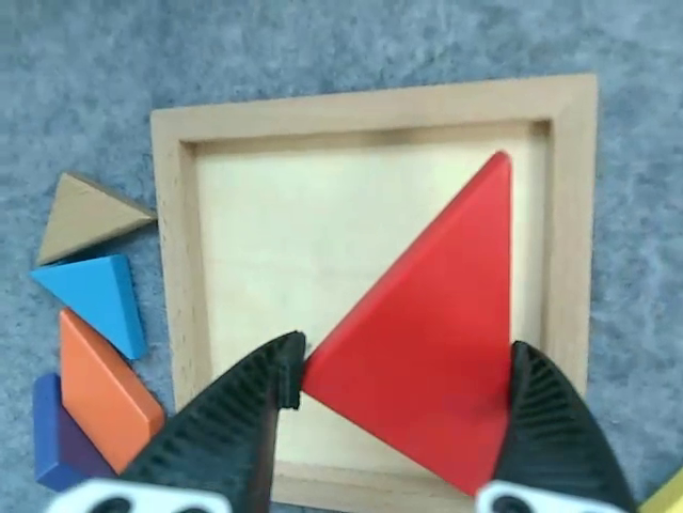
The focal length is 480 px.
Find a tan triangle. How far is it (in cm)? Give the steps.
Position in the image: (85, 215)
Opposite edges: (71, 173), (98, 243)
Size in pixels = √((98 − 71)² + (243 − 173)²) = 75 px
Actual size ≈ 2.4 cm
Depth = focal length × actual size / size in pixels = 480 × 2.4 / 75 = 15.4 cm
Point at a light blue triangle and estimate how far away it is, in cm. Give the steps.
Position in the image: (96, 293)
Opposite edges: (83, 318), (128, 264)
Size in pixels = √((128 − 83)² + (318 − 264)²) = 70 px
Actual size ≈ 2.4 cm
Depth = focal length × actual size / size in pixels = 480 × 2.4 / 70 = 16.5 cm
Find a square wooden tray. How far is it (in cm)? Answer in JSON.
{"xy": [374, 100], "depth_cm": 12.7}
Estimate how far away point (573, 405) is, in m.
0.095
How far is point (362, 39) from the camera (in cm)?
13.5
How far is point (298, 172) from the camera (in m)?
0.141
